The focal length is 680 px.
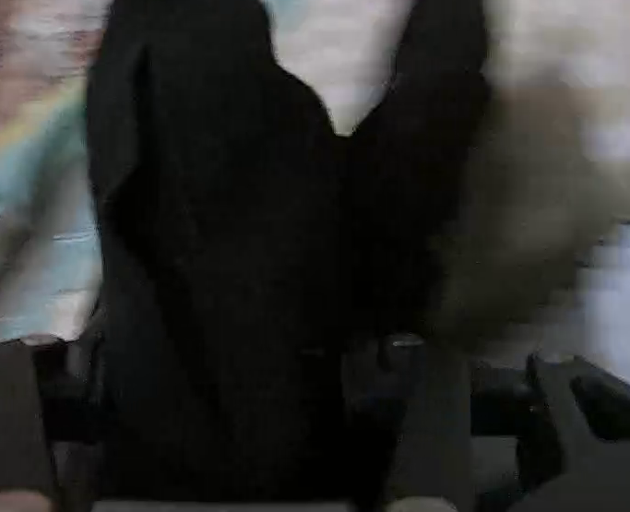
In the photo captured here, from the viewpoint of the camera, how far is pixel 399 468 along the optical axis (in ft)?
0.225

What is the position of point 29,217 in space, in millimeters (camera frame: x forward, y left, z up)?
(956, 418, 50)

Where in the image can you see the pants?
(235, 203)

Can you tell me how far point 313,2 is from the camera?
1.471 feet

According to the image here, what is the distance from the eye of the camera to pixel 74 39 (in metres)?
0.783

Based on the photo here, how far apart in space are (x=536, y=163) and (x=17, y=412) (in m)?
0.209

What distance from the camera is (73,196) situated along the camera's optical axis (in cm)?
85.2

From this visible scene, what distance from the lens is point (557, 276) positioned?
0.221 m

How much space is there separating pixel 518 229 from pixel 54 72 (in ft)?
2.410

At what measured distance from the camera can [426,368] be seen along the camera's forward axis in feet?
0.300

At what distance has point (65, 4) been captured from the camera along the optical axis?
2.529 feet

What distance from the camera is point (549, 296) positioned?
0.221 m

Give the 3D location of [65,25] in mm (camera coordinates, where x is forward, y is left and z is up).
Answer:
(781, 307, 282)
